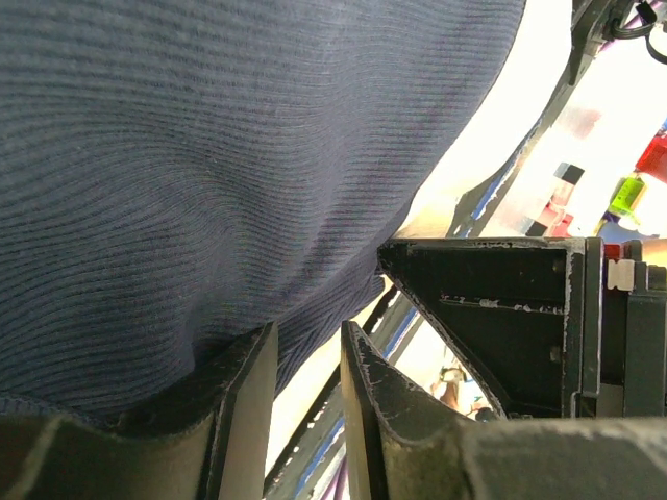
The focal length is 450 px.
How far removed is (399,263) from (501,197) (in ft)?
0.737

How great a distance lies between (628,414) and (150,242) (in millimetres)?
142

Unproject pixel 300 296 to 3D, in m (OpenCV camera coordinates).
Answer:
(-0.011, 0.015, 0.145)

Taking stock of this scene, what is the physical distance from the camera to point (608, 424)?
3.3cm

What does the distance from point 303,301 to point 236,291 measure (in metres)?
0.036

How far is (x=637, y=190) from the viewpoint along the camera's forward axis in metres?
2.240

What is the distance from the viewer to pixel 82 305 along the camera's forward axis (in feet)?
0.256

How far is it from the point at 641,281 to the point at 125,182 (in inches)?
5.63

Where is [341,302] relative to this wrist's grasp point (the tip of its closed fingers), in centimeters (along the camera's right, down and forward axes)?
(1.2, -0.4, 3.3)

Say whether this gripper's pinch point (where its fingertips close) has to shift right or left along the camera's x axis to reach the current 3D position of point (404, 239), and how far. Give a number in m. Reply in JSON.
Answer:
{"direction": "right", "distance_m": 0.038}

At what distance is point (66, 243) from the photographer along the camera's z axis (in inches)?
2.76

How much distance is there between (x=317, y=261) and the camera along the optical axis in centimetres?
14.1

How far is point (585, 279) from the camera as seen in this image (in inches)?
5.47

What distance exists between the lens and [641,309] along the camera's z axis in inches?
5.31

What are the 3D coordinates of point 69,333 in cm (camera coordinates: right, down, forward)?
(-4.7, 1.5, 7.9)

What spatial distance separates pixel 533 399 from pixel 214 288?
0.117 m

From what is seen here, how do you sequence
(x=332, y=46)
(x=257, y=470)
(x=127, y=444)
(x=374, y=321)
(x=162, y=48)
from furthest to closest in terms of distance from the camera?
(x=374, y=321) > (x=257, y=470) > (x=332, y=46) > (x=162, y=48) > (x=127, y=444)

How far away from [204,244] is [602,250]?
0.119m

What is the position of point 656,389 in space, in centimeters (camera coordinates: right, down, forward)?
(9.6, 4.1, 13.3)

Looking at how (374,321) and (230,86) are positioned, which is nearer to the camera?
(230,86)

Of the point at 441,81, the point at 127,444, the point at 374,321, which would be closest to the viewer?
the point at 127,444

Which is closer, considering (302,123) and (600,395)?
(302,123)

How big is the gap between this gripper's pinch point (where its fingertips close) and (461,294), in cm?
6.0

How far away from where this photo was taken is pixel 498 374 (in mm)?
162

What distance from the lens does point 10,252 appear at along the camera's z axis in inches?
2.54

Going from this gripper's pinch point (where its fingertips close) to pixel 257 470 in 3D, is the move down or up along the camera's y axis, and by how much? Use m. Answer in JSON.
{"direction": "down", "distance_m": 0.029}

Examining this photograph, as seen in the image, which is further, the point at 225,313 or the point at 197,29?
the point at 225,313
